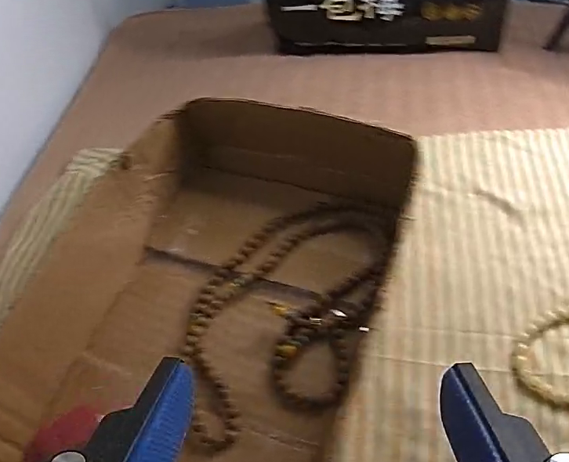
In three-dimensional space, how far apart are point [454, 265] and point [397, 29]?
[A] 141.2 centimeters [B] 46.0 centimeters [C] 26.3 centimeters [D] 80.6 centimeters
C
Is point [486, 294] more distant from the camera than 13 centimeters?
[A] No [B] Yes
B
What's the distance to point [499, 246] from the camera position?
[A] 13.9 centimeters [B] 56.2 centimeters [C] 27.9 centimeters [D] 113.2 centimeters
C
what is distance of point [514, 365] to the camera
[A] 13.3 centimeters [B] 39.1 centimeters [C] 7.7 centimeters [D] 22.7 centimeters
D
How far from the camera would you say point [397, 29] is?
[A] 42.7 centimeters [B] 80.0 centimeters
A
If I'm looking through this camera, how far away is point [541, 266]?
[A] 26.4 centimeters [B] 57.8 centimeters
A
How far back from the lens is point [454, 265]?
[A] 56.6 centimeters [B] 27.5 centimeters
B
